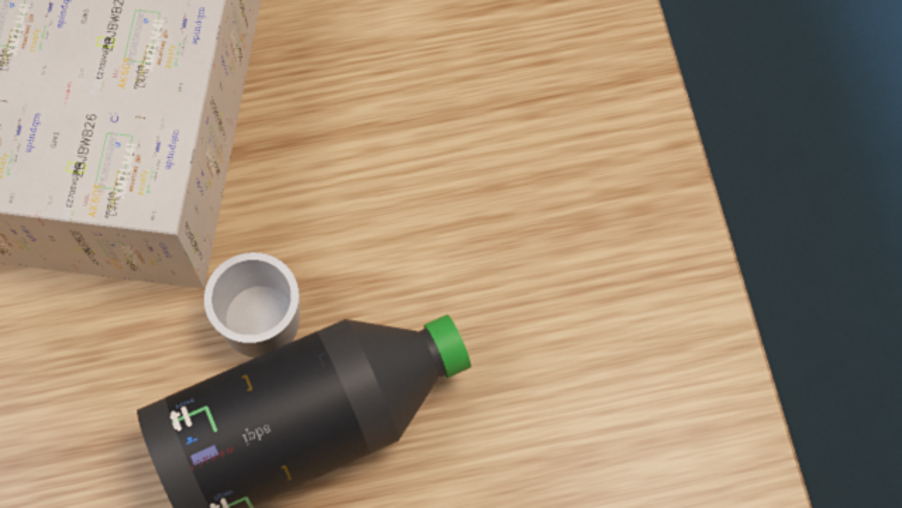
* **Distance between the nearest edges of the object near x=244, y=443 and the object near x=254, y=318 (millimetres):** 6 mm
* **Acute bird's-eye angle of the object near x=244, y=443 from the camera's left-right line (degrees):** 25°
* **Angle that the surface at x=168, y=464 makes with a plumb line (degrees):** 80°
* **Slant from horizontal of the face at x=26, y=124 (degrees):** 0°
